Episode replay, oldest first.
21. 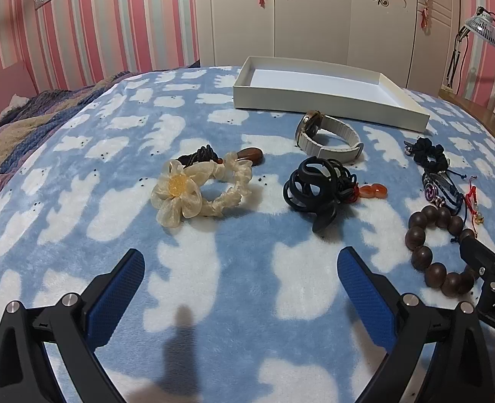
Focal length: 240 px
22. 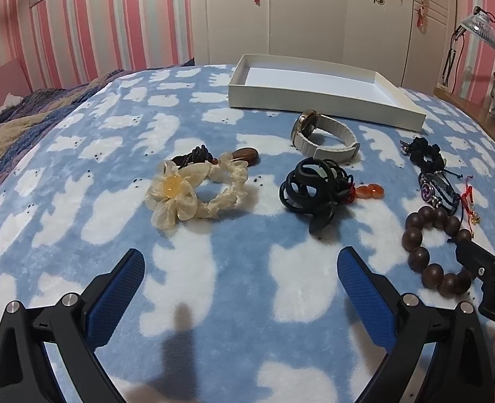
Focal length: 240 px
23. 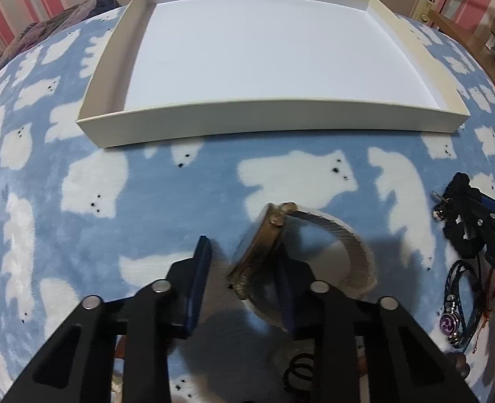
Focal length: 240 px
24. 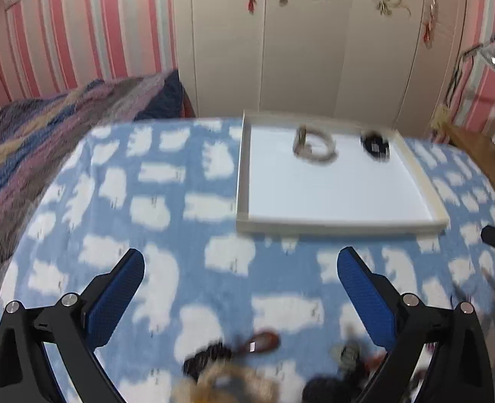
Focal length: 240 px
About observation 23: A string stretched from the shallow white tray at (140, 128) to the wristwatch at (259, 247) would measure 3.9 in.
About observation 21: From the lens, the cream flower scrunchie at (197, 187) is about 7.0 in away.
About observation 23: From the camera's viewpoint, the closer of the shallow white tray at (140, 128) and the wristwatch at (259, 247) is the wristwatch.
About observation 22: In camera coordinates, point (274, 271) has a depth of 6.2 in.
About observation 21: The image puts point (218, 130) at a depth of 11.2 in.
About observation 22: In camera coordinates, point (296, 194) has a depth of 7.0 in.
